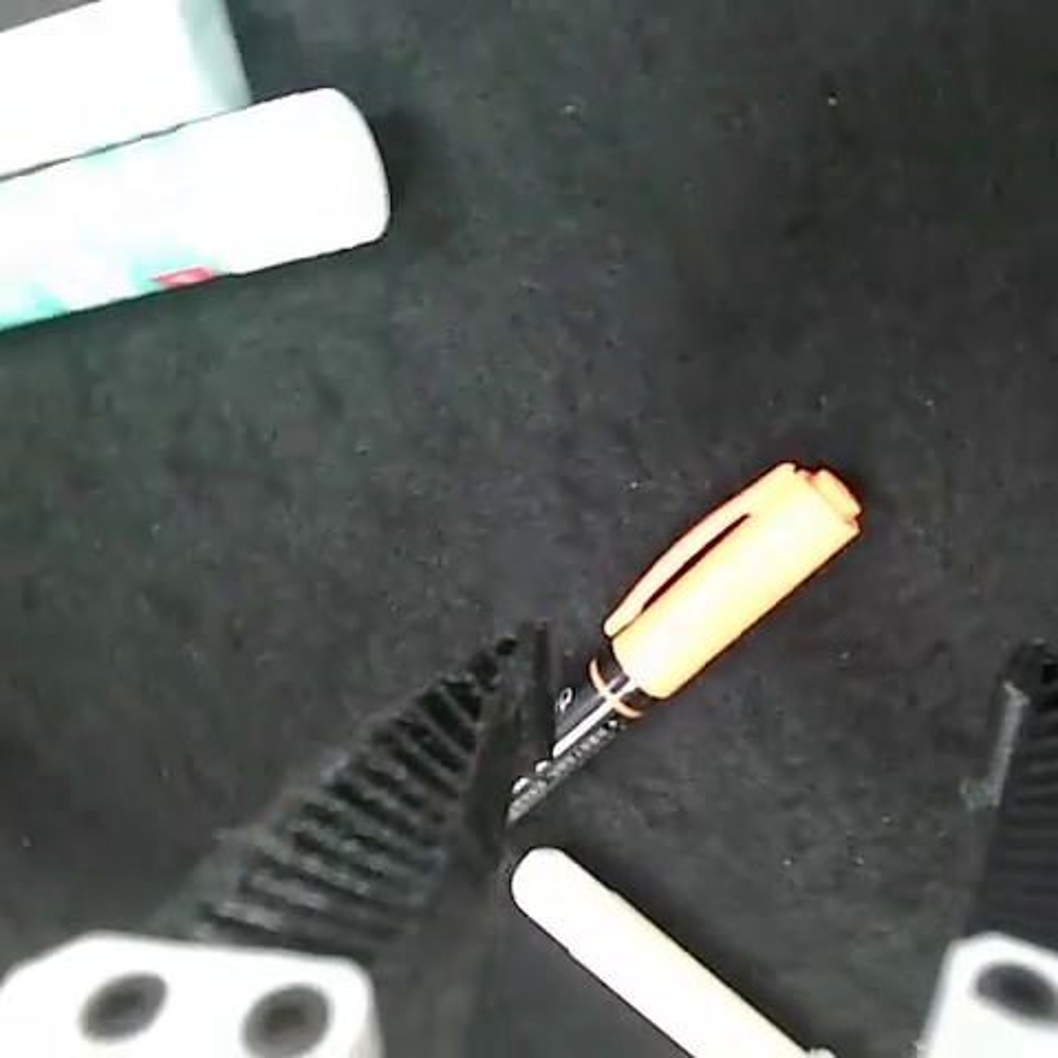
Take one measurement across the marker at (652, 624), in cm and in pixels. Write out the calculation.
Actual size ~ 1.6 cm
Edges: (627, 595), (695, 673)
Apparent size = sqrt((695 - 627)**2 + (673 - 595)**2) = 103 px
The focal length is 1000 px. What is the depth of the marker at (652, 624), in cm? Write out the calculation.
Distance from the camera = focal length * actual size / apparent size = 1000 * 1.6 / 103 = 15.5 cm
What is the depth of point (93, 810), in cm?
19.9
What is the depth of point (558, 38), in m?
0.139
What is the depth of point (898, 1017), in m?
0.176
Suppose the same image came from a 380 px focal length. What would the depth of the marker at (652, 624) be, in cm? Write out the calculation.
Distance from the camera = focal length * actual size / apparent size = 380 * 1.6 / 103 = 5.9 cm
